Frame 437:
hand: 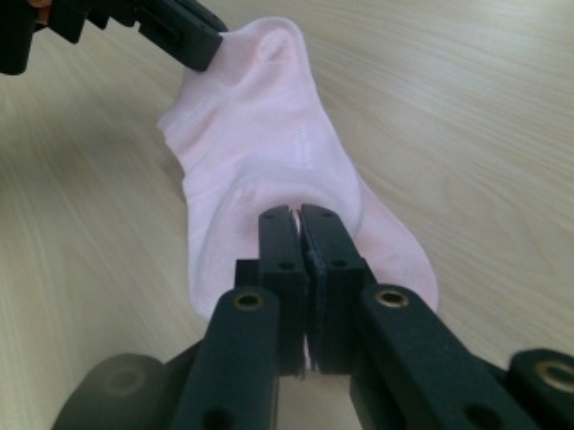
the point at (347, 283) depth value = 8 centimetres
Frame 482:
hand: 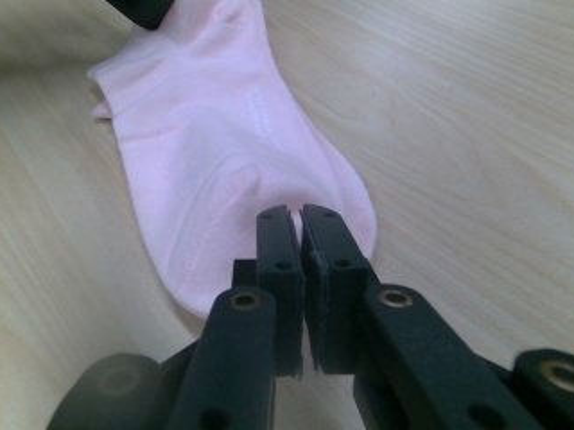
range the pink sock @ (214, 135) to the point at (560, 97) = 15 centimetres
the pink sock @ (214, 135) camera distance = 17 centimetres
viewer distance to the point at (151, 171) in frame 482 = 16 centimetres
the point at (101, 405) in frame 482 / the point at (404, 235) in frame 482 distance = 11 centimetres
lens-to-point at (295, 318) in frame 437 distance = 8 centimetres
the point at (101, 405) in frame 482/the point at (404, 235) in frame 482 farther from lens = the point at (404, 235) in frame 482
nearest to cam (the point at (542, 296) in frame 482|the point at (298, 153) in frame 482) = the point at (542, 296) in frame 482
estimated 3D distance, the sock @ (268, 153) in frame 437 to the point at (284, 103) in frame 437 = 3 centimetres
